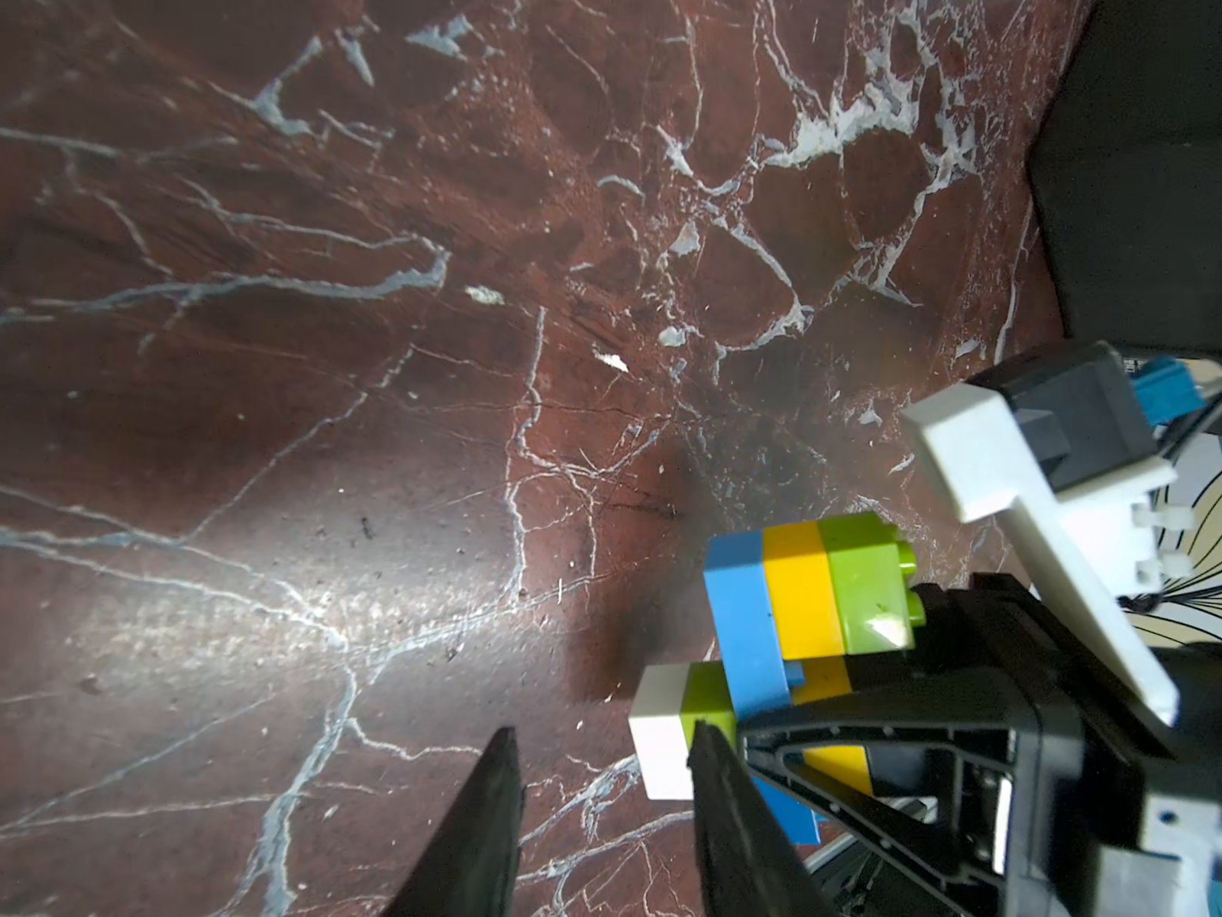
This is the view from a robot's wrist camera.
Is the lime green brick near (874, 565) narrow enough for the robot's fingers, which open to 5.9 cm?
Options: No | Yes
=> Yes
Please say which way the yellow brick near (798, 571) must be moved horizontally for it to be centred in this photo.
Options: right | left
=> left
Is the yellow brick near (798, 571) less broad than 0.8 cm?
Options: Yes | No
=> No
